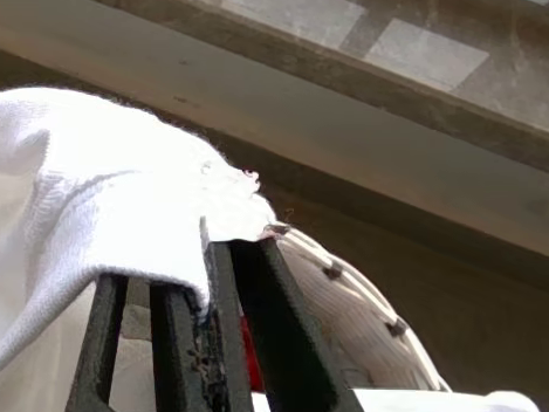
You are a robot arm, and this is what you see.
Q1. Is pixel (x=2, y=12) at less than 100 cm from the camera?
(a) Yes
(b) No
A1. a

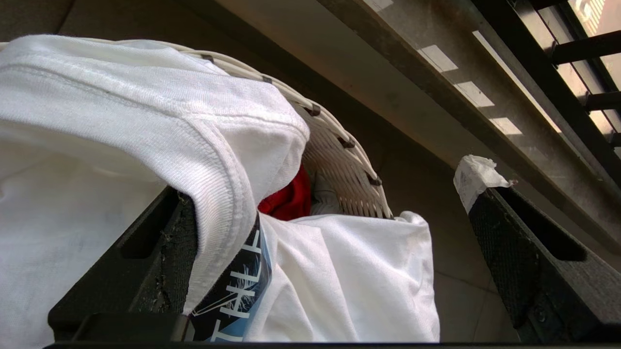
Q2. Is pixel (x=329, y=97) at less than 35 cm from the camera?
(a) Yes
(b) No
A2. b

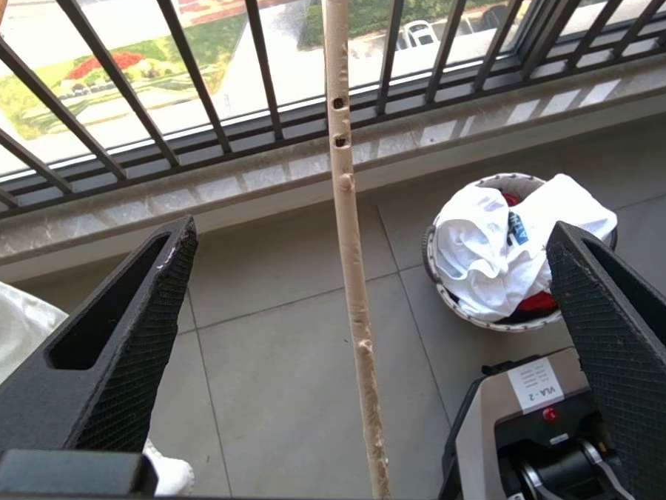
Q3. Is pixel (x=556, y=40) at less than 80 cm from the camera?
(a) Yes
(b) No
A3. b

